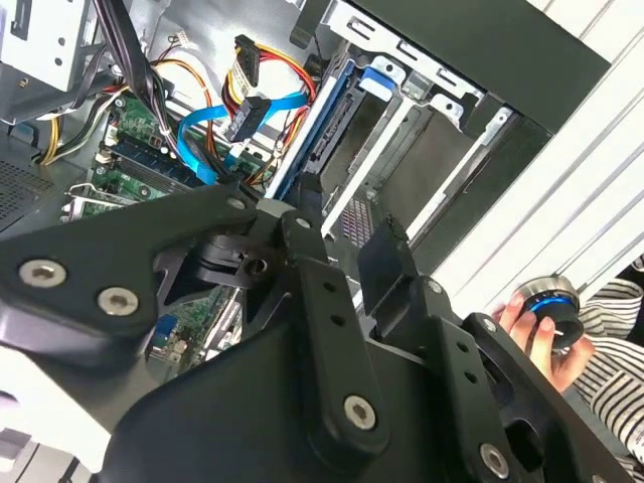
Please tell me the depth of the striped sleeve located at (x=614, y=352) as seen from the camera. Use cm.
67.9
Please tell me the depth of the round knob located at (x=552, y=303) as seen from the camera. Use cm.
42.8
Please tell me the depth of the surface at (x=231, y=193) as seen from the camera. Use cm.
11.4
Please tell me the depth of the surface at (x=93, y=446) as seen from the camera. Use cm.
6.0
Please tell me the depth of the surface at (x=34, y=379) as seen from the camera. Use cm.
6.1
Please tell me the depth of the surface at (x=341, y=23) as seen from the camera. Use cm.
17.3
